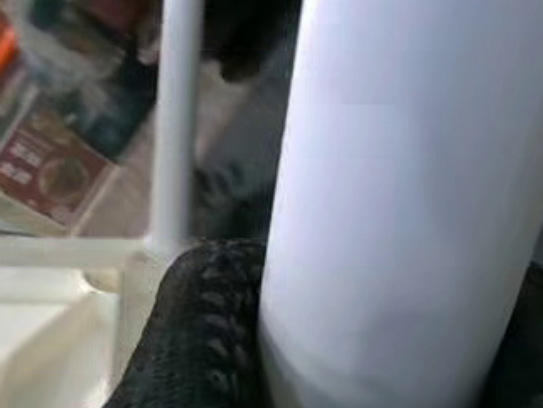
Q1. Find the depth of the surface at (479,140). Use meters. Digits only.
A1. 0.06

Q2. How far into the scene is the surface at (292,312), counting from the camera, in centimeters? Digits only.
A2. 7

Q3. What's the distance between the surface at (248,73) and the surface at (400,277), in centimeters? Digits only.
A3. 62

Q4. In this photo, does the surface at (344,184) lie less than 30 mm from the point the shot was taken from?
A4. no

